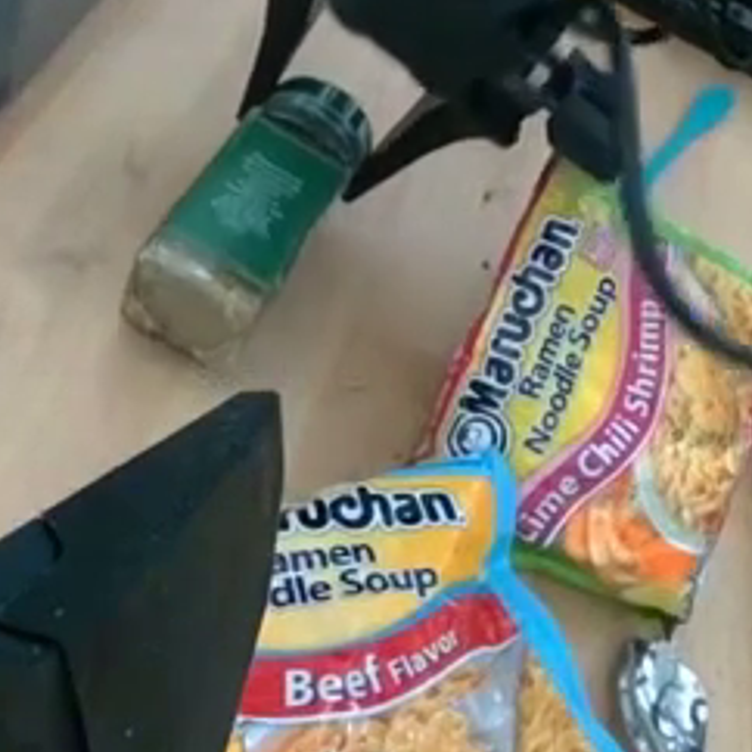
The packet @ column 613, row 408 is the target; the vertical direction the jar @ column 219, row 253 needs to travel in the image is down.
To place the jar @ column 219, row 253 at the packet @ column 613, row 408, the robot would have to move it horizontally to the right in the image.
